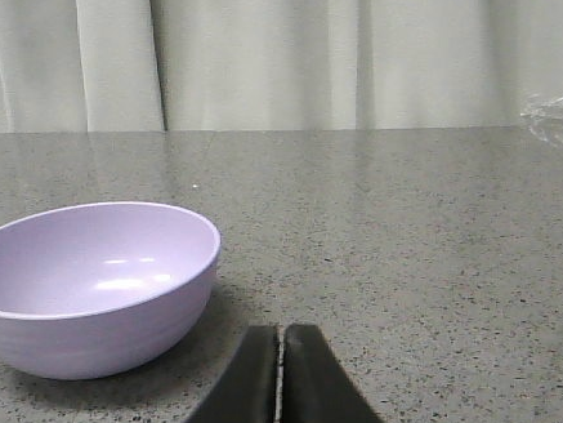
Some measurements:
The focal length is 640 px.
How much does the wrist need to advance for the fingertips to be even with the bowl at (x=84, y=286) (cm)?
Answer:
Still 23.2 cm.
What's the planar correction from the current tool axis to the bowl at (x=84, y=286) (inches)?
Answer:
Shift 4.4 in to the left and 4.0 in down.
